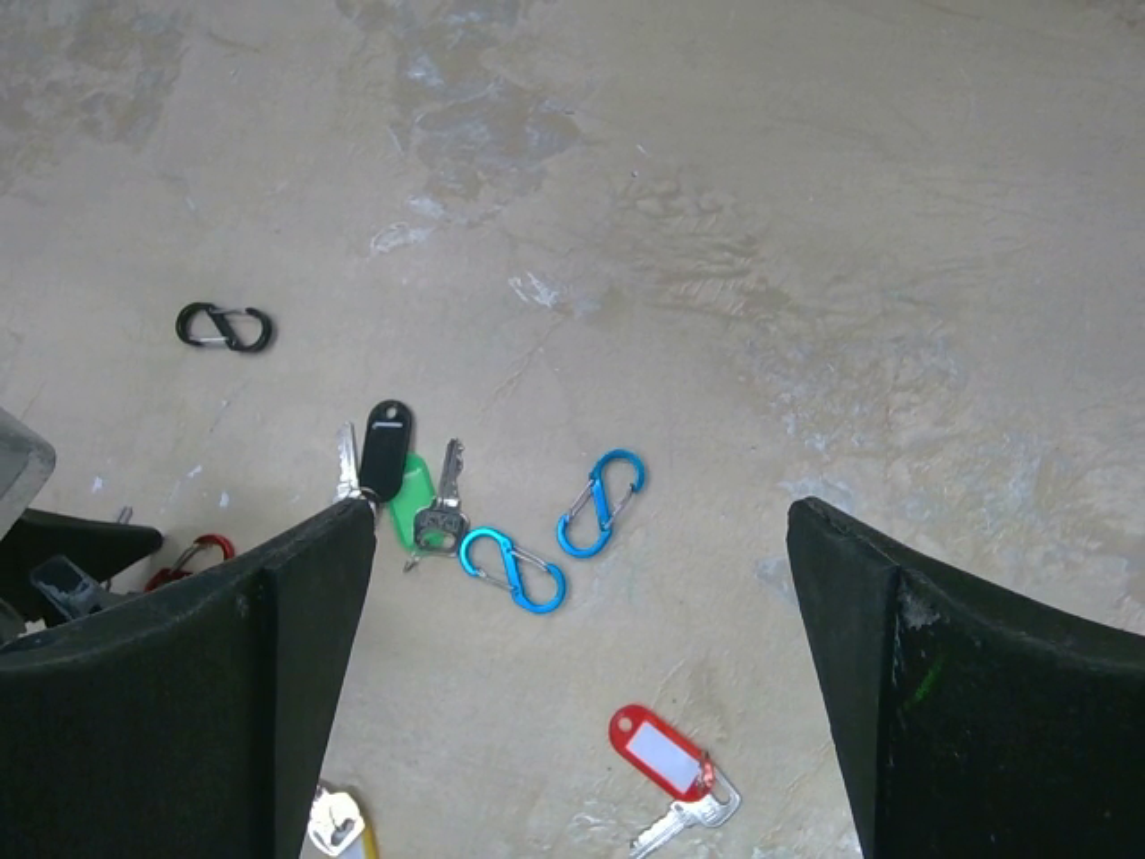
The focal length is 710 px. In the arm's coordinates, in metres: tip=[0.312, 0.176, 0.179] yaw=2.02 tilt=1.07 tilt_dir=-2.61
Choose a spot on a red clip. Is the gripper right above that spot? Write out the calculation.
Red clip: at (204, 541)
Where the gripper would land: (640, 538)
Error right in the picture: about -0.210 m
Error up in the picture: about 0.000 m
Picture right, in the arm's axes = (cos(yaw), sin(yaw)) = (cos(2.02), sin(2.02)) = (-0.434, 0.901)
Picture up, in the arm's axes = (-sin(yaw), cos(yaw)) = (-0.901, -0.434)
Move = error right * picture right + error up * picture up = -0.210 * (-0.434, 0.901) + 0.000 * (-0.901, -0.434) = (0.091, -0.189) m
Goal = tip + move = (0.312, 0.176) + (0.091, -0.189) = (0.403, -0.013) m
Length of the move = sqrt(0.091^2 + (-0.189)^2) = 0.210 m
Lined up (within 0.02 m)? 0.210 >= 0.02, so no
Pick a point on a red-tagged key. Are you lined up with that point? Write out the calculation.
Red-tagged key: at (646, 741)
Where the gripper would land: (640, 538)
Error right in the picture: about 0.001 m
Error up in the picture: about -0.085 m
Picture right, in the arm's axes = (cos(yaw), sin(yaw)) = (cos(2.02), sin(2.02)) = (-0.434, 0.901)
Picture up, in the arm's axes = (-sin(yaw), cos(yaw)) = (-0.901, -0.434)
Move = error right * picture right + error up * picture up = 0.001 * (-0.434, 0.901) + (-0.085) * (-0.901, -0.434) = (0.076, 0.038) m
Goal = tip + move = (0.312, 0.176) + (0.076, 0.038) = (0.388, 0.214) m
Length of the move = sqrt(0.076^2 + 0.038^2) = 0.085 m
Lined up (within 0.02 m)? 0.085 >= 0.02, so no
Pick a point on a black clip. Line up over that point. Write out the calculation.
Black clip: at (197, 308)
Where the gripper would land: (640, 538)
Error right in the picture: about -0.221 m
Error up in the picture: about 0.115 m
Picture right, in the arm's axes = (cos(yaw), sin(yaw)) = (cos(2.02), sin(2.02)) = (-0.434, 0.901)
Picture up, in the arm's axes = (-sin(yaw), cos(yaw)) = (-0.901, -0.434)
Move = error right * picture right + error up * picture up = -0.221 * (-0.434, 0.901) + 0.115 * (-0.901, -0.434) = (-0.008, -0.249) m
Goal = tip + move = (0.312, 0.176) + (-0.008, -0.249) = (0.304, -0.073) m
Length of the move = sqrt((-0.008)^2 + (-0.249)^2) = 0.249 m
Lined up to begin with (within 0.02 m)? 0.249 >= 0.02, so no
